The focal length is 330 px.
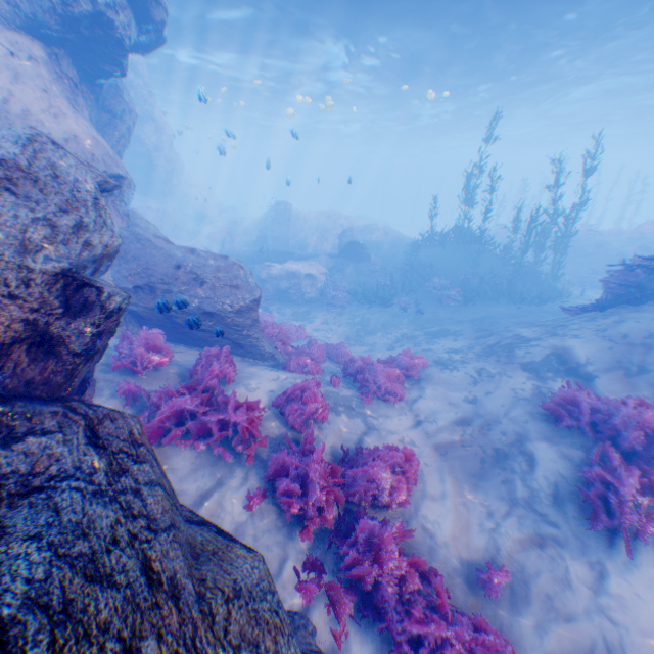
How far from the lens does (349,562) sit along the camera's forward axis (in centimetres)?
443

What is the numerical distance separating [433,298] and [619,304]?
8412mm

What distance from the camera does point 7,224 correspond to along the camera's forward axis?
3406mm

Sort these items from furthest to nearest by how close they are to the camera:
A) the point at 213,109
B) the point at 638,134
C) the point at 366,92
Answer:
the point at 638,134, the point at 213,109, the point at 366,92

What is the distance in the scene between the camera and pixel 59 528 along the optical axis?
195cm

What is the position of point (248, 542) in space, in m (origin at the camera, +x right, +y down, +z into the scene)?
(-1.08, 2.97, 4.52)

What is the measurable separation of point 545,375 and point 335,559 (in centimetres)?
675

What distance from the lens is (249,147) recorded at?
69.8 m

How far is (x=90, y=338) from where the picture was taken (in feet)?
12.8

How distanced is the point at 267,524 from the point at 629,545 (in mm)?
5393

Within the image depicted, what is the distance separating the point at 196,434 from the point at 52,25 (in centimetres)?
1121

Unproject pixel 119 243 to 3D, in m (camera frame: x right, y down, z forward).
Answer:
(-2.94, -1.18, 4.63)

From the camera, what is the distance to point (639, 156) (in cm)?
5847

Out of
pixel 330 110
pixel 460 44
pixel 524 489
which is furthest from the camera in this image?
pixel 330 110

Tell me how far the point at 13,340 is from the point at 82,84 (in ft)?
36.0

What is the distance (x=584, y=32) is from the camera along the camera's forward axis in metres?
16.6

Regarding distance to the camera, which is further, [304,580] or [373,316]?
[373,316]

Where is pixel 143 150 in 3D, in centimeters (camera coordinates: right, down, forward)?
(-1318, -1267, 2350)

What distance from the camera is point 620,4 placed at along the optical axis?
557 inches

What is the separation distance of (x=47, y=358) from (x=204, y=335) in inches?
227

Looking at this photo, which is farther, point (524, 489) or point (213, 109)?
point (213, 109)

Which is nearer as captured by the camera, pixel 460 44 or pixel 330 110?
pixel 460 44

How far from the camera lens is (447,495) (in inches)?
234
